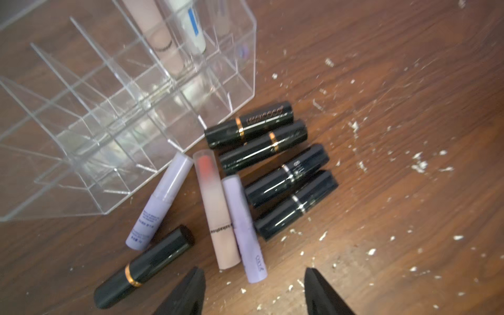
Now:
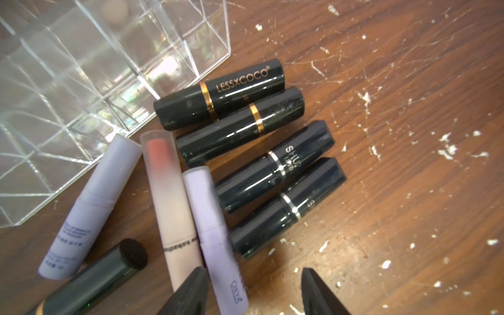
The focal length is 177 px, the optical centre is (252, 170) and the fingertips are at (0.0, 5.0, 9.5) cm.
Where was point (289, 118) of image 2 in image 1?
[296, 142]
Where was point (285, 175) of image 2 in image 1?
[293, 182]
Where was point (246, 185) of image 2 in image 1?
[266, 188]
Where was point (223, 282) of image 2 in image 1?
[250, 255]
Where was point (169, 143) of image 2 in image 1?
[212, 159]
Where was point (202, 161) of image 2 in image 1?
[235, 171]
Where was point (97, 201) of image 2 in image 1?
[164, 197]
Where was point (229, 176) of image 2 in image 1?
[254, 181]
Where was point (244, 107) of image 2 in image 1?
[264, 134]
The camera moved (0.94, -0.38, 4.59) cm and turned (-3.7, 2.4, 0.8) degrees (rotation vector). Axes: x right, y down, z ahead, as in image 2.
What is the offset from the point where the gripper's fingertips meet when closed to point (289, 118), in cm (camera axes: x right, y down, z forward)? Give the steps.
In image 1: (296, 142)
Lens distortion: small, but non-square pixels can throw off triangulation
Depth by eye: about 11.2 cm
Right of the camera: about 2.3 cm
Down from the camera: about -3.1 cm
Offset = (right, down, depth) - fingertips = (2.3, -3.1, 11.2) - (0.0, 5.0, 9.5) = (2.3, -8.1, 1.7) cm
Between the fingers? no
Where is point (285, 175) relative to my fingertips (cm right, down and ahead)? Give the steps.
In image 1: (293, 182)
Lens distortion: small
With the camera's turn undone = (293, 182) rotated by (3.7, -2.4, -0.8) degrees = (285, 170)
Shift in y = 170 - 175 = -5 px, too small to triangulate
Depth by eye: about 10.6 cm
Right of the camera = (x - centre x) * depth / focal length = (285 - 252) * 10.6 / 177 = 2.0 cm
Down from the camera = (y - centre y) * depth / focal length = (175 - 170) * 10.6 / 177 = 0.3 cm
Offset = (right, down, depth) - fingertips = (2.0, 0.3, 10.6) - (0.0, 5.0, 9.5) = (2.0, -4.7, 1.1) cm
Between the fingers? no
